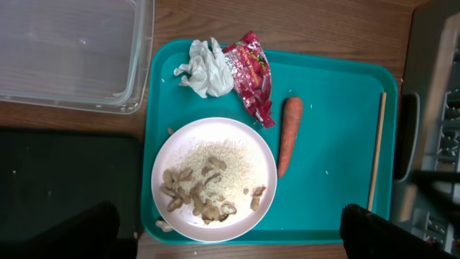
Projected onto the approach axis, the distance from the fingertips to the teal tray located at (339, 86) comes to 0.321 m.
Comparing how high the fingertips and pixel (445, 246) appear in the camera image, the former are higher.
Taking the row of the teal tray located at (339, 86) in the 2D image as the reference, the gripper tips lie below it.
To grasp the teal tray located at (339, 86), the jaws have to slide right.
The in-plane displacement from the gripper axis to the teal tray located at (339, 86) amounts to 0.186 m right and 0.036 m down.
